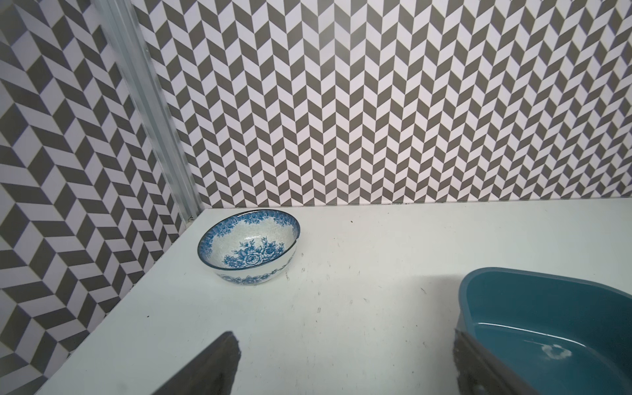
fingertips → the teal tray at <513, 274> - 9 inches
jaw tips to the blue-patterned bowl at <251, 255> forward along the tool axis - 8 inches
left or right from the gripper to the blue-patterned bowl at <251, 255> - Left
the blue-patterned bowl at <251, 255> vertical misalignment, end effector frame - Down by 5 inches
